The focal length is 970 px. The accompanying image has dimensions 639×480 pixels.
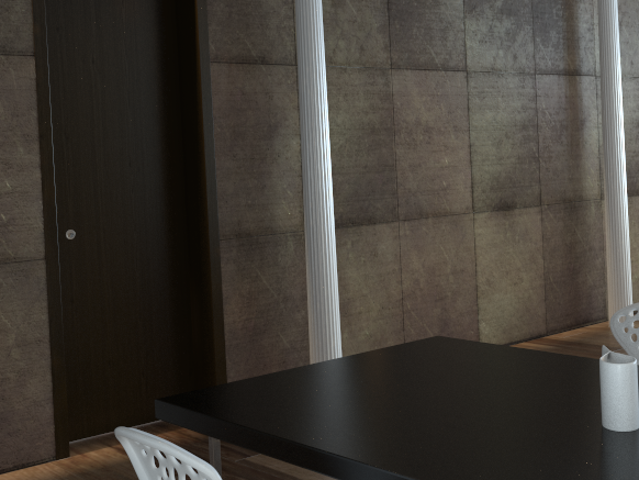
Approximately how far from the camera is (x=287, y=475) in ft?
14.9

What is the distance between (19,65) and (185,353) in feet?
6.15

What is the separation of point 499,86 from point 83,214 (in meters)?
3.19

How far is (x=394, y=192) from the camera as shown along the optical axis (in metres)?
6.38

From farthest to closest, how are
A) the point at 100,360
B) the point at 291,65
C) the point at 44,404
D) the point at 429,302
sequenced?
the point at 429,302 → the point at 291,65 → the point at 100,360 → the point at 44,404

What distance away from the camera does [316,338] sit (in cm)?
570

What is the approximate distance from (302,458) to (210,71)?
3.44 metres

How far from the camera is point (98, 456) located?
5.07 meters

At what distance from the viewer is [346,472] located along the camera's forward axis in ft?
7.55

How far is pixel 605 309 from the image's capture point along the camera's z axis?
25.7 feet

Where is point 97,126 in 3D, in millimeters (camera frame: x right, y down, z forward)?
(-1195, -615, 5361)

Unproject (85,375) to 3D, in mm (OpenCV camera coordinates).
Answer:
(-1239, 713, 5379)

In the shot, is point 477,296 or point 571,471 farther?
point 477,296

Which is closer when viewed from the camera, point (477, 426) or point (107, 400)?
point (477, 426)

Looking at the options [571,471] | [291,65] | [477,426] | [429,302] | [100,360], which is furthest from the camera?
[429,302]

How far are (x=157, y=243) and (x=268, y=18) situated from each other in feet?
4.79

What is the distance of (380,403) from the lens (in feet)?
9.10

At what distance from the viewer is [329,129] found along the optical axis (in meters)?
6.03

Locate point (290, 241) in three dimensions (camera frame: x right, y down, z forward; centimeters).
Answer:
(-17, 0, 588)

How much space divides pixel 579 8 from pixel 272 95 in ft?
10.2

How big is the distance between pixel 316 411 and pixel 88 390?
2940 mm

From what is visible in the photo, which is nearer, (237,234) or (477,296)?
(237,234)

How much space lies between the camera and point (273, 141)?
19.0ft
